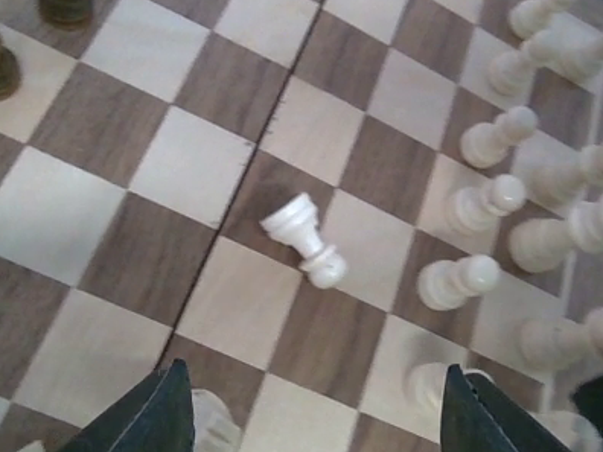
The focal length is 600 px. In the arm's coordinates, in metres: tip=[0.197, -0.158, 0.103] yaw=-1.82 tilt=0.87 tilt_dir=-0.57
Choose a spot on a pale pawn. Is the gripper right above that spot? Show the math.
Pale pawn: pixel (446, 283)
Where the gripper would land: (226, 412)
Gap right in the picture: about 0.063 m
Gap up in the picture: about 0.038 m
Picture right, in the arm's axes = (cos(yaw), sin(yaw)) = (cos(-1.82), sin(-1.82)) = (-0.247, -0.969)
Picture up, in the arm's axes = (-sin(yaw), cos(yaw)) = (0.969, -0.247)
Move = gap right * picture right + gap up * picture up = 0.063 * (-0.247, -0.969) + 0.038 * (0.969, -0.247) = (0.021, -0.070) m
Target = tip + move = (0.197, -0.158) + (0.021, -0.070) = (0.218, -0.228) m
Distance to move = sqrt(0.021^2 + (-0.070)^2) = 0.073 m
Lined up (within 0.02 m)? 0.073 >= 0.02, so no
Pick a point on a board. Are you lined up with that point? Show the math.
Board: pixel (294, 34)
Where the gripper would land: (226, 412)
Gap right in the picture: about 0.016 m
Gap up in the picture: about 0.123 m
Picture right, in the arm's axes = (cos(yaw), sin(yaw)) = (cos(-1.82), sin(-1.82)) = (-0.247, -0.969)
Picture up, in the arm's axes = (-sin(yaw), cos(yaw)) = (0.969, -0.247)
Move = gap right * picture right + gap up * picture up = 0.016 * (-0.247, -0.969) + 0.123 * (0.969, -0.247) = (0.115, -0.046) m
Target = tip + move = (0.197, -0.158) + (0.115, -0.046) = (0.312, -0.204) m
Distance to move = sqrt(0.115^2 + (-0.046)^2) = 0.124 m
Lined up (within 0.02 m)? 0.124 >= 0.02, so no
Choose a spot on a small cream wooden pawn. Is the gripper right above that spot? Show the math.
Small cream wooden pawn: pixel (488, 140)
Where the gripper would land: (226, 412)
Gap right in the picture: about 0.083 m
Gap up in the picture: about 0.088 m
Picture right, in the arm's axes = (cos(yaw), sin(yaw)) = (cos(-1.82), sin(-1.82)) = (-0.247, -0.969)
Picture up, in the arm's axes = (-sin(yaw), cos(yaw)) = (0.969, -0.247)
Move = gap right * picture right + gap up * picture up = 0.083 * (-0.247, -0.969) + 0.088 * (0.969, -0.247) = (0.065, -0.102) m
Target = tip + move = (0.197, -0.158) + (0.065, -0.102) = (0.262, -0.260) m
Distance to move = sqrt(0.065^2 + (-0.102)^2) = 0.121 m
Lined up (within 0.02 m)? 0.121 >= 0.02, so no
